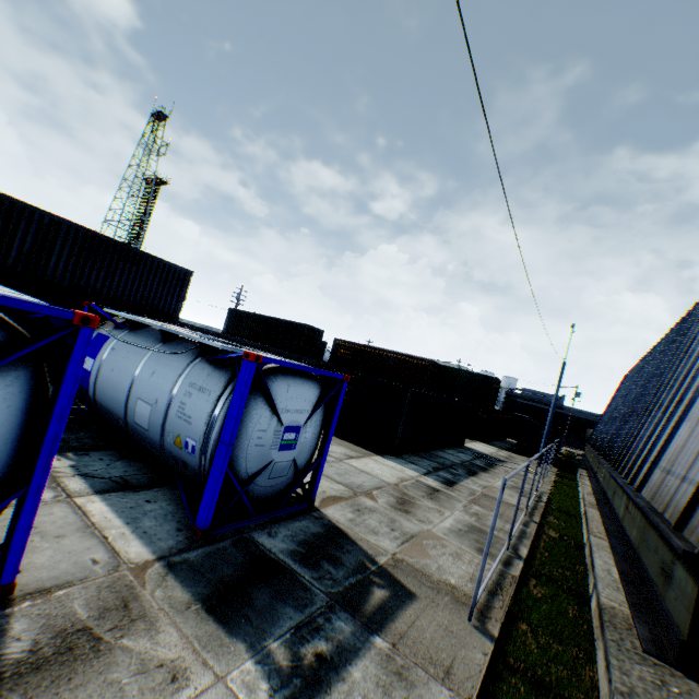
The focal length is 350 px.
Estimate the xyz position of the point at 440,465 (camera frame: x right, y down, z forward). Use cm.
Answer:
(415, 529, 1591)

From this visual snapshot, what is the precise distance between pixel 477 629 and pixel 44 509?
664cm

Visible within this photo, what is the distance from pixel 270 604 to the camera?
4516mm

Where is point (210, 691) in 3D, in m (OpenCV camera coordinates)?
(-1.28, 3.16, 3.22)

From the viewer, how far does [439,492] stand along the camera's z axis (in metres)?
11.7

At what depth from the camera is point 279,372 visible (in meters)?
6.49

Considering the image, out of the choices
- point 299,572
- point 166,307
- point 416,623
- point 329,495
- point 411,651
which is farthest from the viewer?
point 166,307

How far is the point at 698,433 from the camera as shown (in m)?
7.64

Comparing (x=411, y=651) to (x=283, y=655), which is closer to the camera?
(x=283, y=655)

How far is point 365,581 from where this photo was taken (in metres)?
5.58

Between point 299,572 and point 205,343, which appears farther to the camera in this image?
point 205,343

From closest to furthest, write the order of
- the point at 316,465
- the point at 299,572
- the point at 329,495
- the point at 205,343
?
the point at 299,572 → the point at 205,343 → the point at 316,465 → the point at 329,495

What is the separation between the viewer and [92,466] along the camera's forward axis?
681cm

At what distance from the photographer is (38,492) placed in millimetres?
3662

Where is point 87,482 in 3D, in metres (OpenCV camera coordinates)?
(-4.65, 2.36, 6.22)

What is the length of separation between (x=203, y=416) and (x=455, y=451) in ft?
60.2

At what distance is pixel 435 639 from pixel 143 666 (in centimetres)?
353

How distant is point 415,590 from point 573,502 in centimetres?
1384

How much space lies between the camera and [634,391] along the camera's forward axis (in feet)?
77.2

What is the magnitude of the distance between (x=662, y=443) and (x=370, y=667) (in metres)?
9.93

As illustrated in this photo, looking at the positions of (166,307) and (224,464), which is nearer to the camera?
(224,464)

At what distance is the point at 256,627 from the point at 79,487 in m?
4.09

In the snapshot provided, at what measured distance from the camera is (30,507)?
363cm
